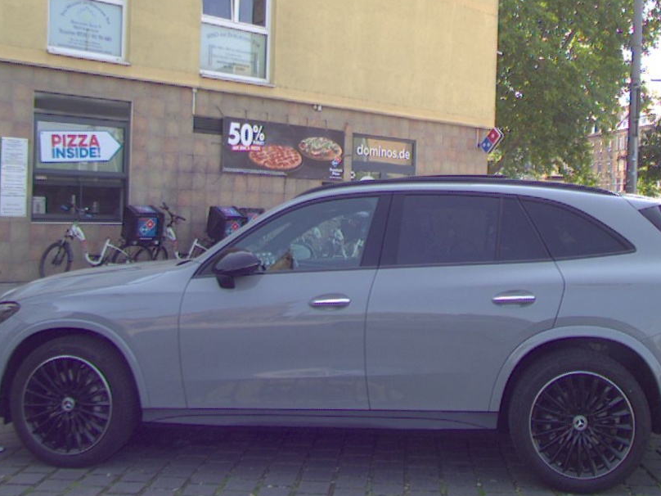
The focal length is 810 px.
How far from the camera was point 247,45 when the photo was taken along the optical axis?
15323 millimetres

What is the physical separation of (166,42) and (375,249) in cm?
1045

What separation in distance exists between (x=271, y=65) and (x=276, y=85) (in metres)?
0.40

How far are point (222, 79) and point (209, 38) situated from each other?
2.56 ft

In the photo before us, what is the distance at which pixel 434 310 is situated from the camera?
441 centimetres

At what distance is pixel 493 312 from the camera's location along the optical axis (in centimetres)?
436

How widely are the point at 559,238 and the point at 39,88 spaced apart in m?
10.5

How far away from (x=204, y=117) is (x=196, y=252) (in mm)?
9973

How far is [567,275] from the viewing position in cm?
436

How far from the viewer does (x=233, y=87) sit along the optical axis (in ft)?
48.8

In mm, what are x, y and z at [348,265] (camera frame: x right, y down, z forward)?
(103, 93, 4593)

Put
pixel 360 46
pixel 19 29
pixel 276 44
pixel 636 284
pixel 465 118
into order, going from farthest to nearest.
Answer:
1. pixel 465 118
2. pixel 360 46
3. pixel 276 44
4. pixel 19 29
5. pixel 636 284

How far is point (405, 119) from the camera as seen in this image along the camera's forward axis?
18.0 meters

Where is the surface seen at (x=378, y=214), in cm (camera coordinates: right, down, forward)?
(28, -19, 465)

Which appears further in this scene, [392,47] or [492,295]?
[392,47]

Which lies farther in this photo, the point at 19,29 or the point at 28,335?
the point at 19,29

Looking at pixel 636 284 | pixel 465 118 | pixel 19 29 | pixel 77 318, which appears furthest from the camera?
pixel 465 118

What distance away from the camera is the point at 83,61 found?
1306 centimetres

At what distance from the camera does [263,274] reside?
462 centimetres

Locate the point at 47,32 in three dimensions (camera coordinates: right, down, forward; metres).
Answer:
(-4.42, -3.25, 12.70)

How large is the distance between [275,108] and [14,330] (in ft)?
37.3

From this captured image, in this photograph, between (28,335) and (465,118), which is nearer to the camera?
(28,335)

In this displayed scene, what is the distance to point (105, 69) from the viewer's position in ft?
43.5
